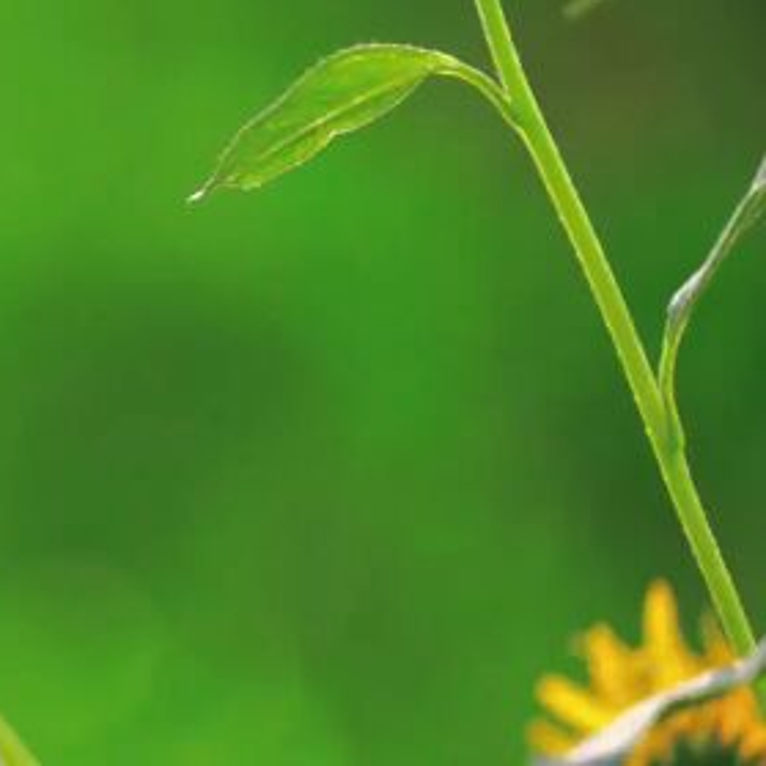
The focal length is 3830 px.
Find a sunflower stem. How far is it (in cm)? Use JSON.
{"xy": [591, 256], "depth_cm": 69.6}
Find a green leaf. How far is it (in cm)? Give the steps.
Location: (333, 111)
Edge pixels: (193, 196), (451, 56)
Apparent size = sqrt((451 - 193)**2 + (196 - 56)**2) = 294 px
Real size ~ 5.5 cm
Distance from the camera = focal length * real size / apparent size = 3830 * 5.5 / 294 = 71.6 cm
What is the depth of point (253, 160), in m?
0.713
